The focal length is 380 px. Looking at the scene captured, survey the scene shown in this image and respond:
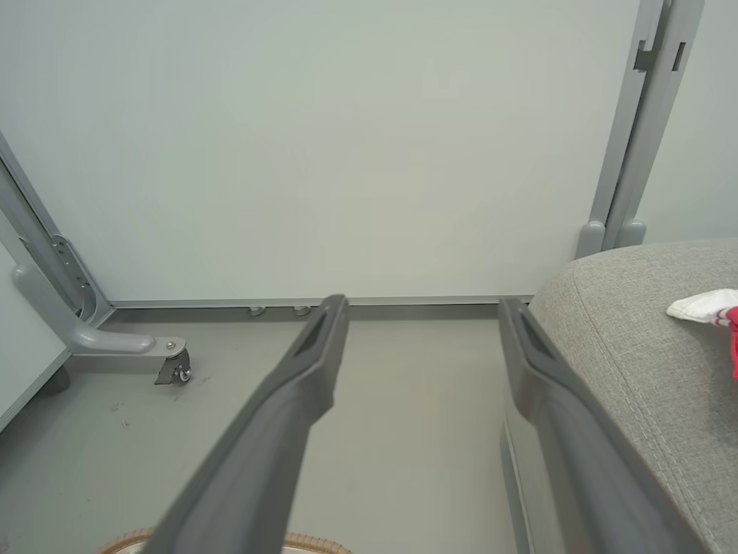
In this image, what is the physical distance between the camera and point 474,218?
623mm

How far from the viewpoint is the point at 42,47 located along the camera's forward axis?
54.7 centimetres

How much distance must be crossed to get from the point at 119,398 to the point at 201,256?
0.30 meters

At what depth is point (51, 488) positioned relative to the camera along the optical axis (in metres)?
0.60

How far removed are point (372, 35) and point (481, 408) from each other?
0.57 m

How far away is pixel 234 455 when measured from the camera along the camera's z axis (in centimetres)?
6.6

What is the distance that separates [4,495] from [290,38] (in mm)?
794

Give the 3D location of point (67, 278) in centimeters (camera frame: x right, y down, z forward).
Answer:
(-57.7, 0.2, 77.0)

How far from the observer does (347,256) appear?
70.1cm

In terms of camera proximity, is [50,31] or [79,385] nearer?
[50,31]

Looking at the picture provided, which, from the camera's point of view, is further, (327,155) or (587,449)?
(327,155)

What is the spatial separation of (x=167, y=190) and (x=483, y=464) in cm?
66.6

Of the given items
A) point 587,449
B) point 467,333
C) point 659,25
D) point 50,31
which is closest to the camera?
point 587,449

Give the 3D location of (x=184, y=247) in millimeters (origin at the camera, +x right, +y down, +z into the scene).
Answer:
(-337, -54, 731)

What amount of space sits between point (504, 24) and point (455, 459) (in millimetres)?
601

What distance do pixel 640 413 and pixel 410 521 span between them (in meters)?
0.37

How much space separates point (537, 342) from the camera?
87 millimetres

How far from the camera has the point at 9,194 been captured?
0.65 metres

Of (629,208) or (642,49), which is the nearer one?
(642,49)

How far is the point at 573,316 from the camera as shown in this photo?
0.32 metres

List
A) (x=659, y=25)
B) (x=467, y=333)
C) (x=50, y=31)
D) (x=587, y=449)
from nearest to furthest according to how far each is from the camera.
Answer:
(x=587, y=449) → (x=659, y=25) → (x=50, y=31) → (x=467, y=333)

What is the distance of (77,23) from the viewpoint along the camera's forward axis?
524mm

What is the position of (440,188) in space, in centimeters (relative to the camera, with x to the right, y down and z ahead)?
(11.5, -14.3, 60.0)
